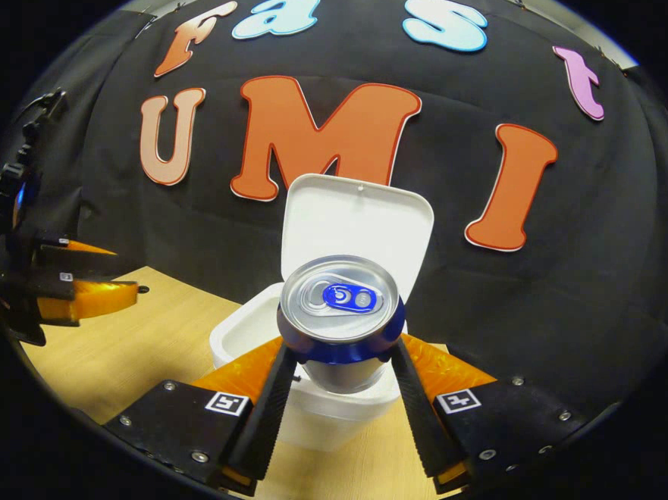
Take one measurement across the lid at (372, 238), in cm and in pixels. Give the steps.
Physical size ≈ 18.2 cm
Edges: (283, 223), (425, 248)
Apparent size = √((425 - 283)² + (248 - 223)²) = 144 px
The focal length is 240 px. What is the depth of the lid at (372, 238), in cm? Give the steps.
Distance = focal length × physical size / apparent size = 240 × 18.2 / 144 = 30.3 cm
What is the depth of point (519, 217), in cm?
38.5
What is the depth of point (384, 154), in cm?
39.0
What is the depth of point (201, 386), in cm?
7.2
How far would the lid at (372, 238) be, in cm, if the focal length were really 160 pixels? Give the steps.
Distance = focal length × physical size / apparent size = 160 × 18.2 / 144 = 20.2 cm
